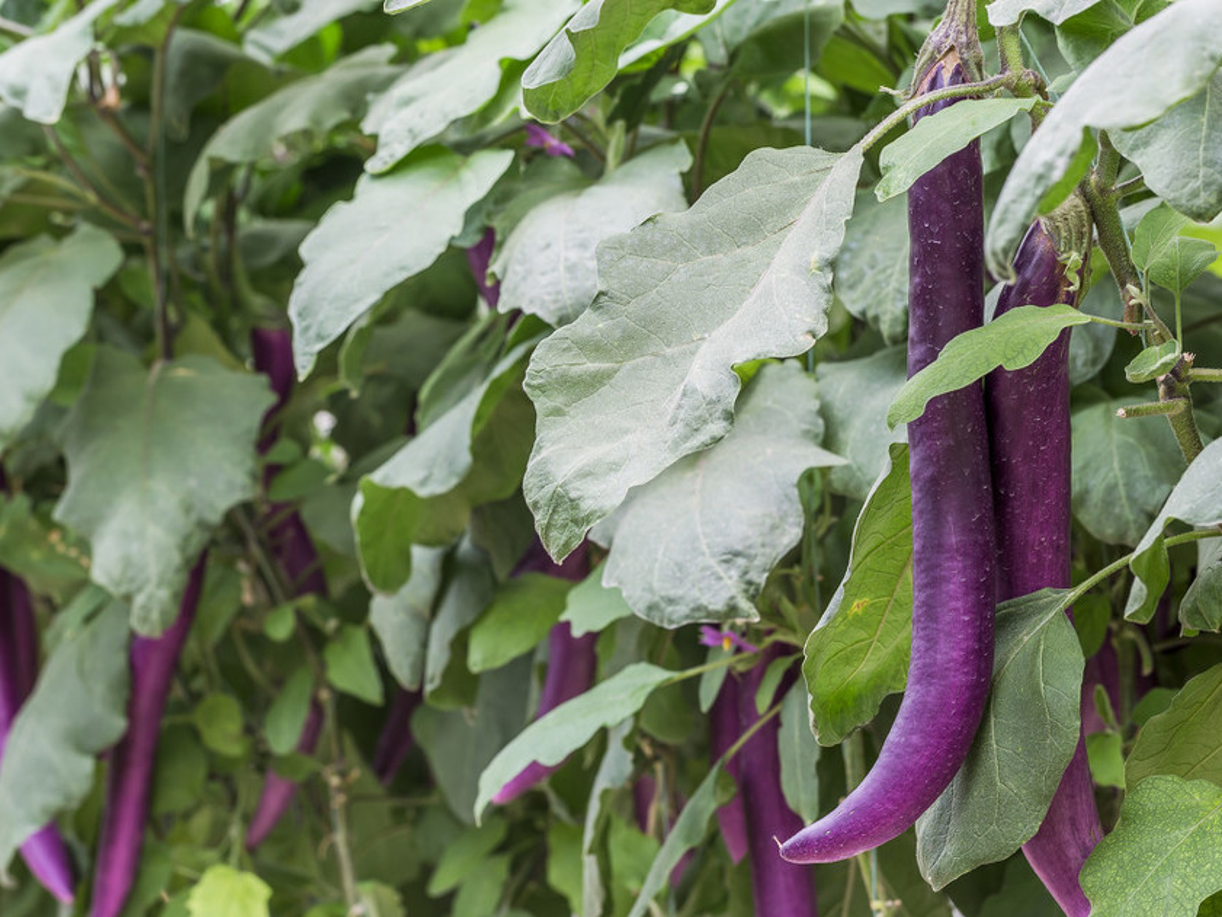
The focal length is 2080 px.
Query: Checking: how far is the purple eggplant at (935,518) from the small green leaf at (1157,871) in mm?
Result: approximately 148 millimetres
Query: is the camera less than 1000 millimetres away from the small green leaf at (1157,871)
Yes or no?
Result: yes
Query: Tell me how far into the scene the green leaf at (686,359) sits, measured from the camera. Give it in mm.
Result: approximately 742 millimetres
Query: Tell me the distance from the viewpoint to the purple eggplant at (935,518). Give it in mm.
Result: approximately 747 millimetres
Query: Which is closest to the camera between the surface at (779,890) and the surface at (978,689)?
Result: the surface at (978,689)
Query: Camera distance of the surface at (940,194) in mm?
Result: approximately 767 millimetres
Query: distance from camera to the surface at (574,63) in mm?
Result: approximately 795 millimetres
